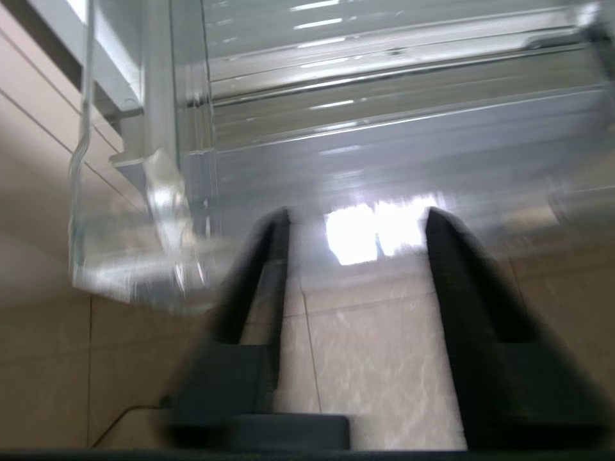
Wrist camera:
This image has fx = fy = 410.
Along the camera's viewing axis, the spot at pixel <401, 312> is one hundred seventeen centimetres out.
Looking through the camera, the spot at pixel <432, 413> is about one hundred nine centimetres away.
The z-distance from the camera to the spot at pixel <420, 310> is one hundred seventeen centimetres.
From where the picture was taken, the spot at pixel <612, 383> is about one hundred seven centimetres away.
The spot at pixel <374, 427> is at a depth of one hundred nine centimetres.
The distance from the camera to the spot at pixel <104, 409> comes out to one hundred seventeen centimetres.
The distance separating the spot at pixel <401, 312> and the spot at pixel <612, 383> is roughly fifty-nine centimetres.
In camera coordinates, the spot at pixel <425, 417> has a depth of one hundred eight centimetres.
